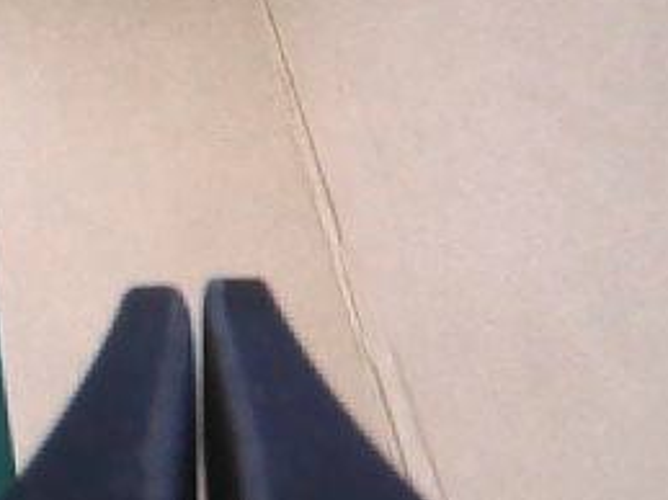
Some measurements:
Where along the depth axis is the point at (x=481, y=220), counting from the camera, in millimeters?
370 mm
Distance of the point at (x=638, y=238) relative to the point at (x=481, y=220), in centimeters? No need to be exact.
4 cm
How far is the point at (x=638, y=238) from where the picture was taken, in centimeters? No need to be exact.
36 cm
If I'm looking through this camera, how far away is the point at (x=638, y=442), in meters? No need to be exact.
0.35 m
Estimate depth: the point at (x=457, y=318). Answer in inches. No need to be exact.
14 in
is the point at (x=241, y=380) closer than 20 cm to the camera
yep
